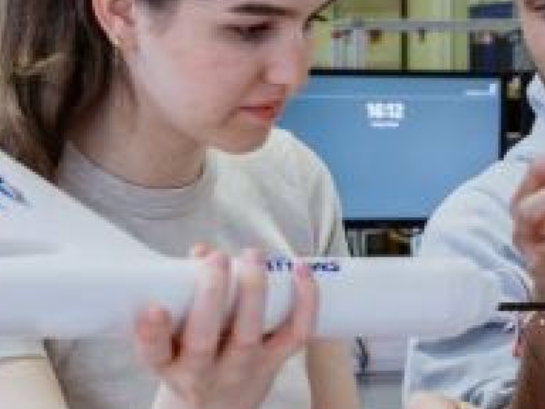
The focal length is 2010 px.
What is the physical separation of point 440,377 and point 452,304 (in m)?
0.63

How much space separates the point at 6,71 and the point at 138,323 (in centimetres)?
40

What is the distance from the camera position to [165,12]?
1336mm

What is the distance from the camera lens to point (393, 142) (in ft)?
12.7

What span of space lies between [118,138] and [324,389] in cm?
26

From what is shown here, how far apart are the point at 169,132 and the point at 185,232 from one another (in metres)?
0.07

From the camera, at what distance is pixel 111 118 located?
1.43 metres

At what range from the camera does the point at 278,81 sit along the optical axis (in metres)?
1.34

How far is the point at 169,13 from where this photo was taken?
52.5 inches

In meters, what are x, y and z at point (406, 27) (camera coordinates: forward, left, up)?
(4.52, -0.30, 0.40)

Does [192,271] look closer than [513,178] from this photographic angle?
Yes

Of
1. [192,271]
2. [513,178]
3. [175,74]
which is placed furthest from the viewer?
[513,178]

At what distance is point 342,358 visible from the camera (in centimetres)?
156

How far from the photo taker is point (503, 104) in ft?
12.9

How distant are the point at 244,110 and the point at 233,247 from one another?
0.14 meters

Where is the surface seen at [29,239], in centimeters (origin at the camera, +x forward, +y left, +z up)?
(113, 13, -2)

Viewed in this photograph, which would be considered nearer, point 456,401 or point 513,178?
point 456,401

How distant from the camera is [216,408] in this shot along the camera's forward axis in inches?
45.5

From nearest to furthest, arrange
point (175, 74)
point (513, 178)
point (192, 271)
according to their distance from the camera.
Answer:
1. point (192, 271)
2. point (175, 74)
3. point (513, 178)

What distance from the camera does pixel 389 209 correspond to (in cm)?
386

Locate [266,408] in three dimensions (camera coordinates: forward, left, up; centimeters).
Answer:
(143, 0, -14)

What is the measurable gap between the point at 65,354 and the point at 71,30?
22 centimetres
